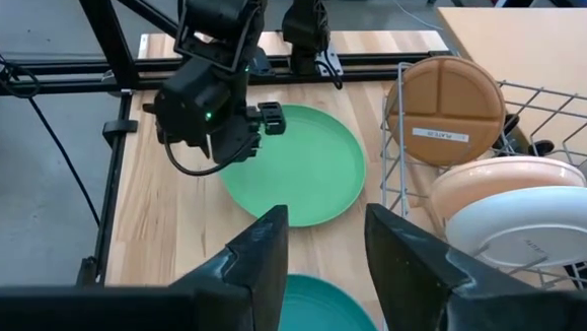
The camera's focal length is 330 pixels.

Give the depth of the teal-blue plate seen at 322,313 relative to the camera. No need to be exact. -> 18 inches
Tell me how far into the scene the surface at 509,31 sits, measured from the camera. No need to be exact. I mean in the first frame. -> 35 inches
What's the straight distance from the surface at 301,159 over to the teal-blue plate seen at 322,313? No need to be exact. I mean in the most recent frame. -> 10 inches
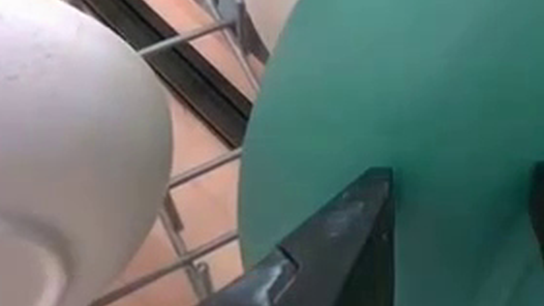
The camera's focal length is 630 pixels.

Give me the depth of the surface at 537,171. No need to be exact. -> 4 inches
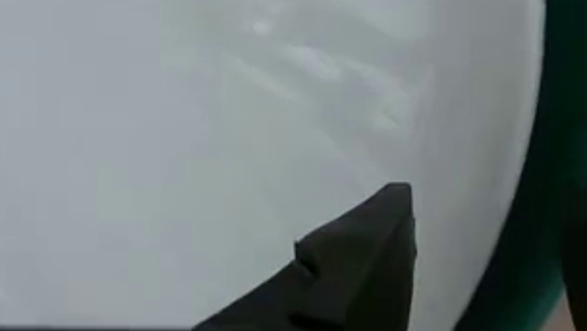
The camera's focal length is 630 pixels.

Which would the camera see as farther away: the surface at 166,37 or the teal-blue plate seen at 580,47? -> the surface at 166,37
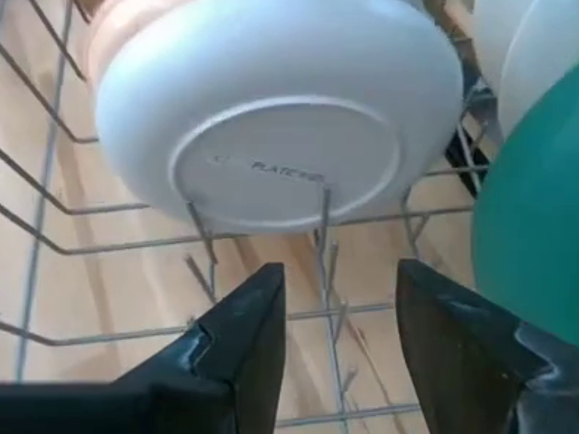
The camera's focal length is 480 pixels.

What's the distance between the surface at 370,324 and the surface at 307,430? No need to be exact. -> 3 inches
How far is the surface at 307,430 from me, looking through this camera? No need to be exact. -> 13 inches
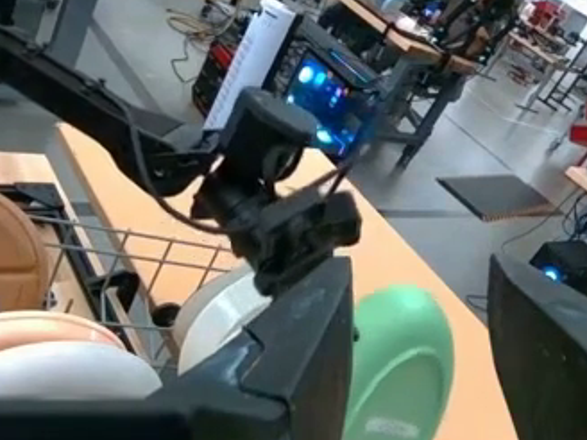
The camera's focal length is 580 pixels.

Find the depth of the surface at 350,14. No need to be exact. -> 127 inches
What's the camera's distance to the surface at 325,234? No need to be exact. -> 20 inches
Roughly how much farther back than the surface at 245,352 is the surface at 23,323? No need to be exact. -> 17 inches
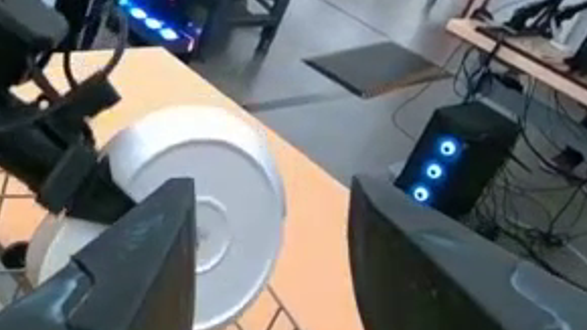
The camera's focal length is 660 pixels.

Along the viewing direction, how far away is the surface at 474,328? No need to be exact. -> 3 inches
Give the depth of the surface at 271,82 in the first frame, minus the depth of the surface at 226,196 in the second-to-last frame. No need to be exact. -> 7 inches
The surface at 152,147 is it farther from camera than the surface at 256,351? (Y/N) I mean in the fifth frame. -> Y
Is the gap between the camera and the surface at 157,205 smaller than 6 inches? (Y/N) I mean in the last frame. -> Y
